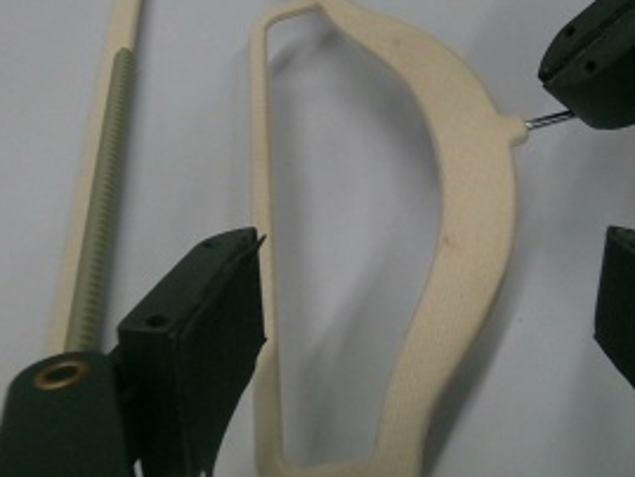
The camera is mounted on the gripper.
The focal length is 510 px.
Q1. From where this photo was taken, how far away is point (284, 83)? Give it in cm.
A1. 19.0

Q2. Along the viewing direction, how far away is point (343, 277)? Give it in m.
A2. 0.149

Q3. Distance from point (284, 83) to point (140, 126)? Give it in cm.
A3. 5.3

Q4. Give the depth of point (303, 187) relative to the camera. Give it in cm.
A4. 16.6

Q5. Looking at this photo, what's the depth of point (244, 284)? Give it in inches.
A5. 3.5

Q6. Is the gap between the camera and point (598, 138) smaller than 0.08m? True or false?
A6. false

